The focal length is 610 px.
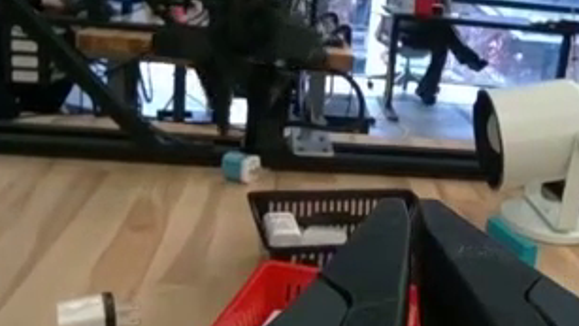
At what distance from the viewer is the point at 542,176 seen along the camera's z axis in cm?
59.4

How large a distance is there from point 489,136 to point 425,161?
0.170 m

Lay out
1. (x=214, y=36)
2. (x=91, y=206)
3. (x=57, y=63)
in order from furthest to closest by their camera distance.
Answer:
1. (x=57, y=63)
2. (x=91, y=206)
3. (x=214, y=36)

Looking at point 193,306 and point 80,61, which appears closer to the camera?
point 193,306

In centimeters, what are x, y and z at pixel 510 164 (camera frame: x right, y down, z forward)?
(21.6, 0.2, 58.4)

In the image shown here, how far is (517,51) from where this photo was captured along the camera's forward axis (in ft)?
13.293

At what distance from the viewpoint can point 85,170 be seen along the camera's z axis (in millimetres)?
727

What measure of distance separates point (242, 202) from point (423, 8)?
3517 millimetres

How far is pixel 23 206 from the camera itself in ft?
2.059

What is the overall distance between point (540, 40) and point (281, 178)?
3802 mm

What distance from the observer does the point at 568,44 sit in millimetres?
3977

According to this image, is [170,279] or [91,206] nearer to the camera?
[170,279]

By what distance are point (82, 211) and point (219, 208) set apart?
13.0 cm

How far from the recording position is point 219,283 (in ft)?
1.671

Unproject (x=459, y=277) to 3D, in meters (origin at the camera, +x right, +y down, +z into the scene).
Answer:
(0.021, 0.014, 0.074)

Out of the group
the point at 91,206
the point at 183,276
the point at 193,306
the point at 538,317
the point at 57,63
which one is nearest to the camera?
the point at 538,317

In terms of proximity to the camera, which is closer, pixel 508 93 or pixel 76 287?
pixel 76 287

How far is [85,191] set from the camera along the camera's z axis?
2.207 feet

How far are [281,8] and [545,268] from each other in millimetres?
345

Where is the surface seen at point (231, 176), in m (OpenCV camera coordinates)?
(-0.065, 0.014, 0.725)

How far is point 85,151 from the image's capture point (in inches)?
30.13

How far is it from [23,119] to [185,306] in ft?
1.631

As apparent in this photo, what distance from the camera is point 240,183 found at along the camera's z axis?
0.716 m
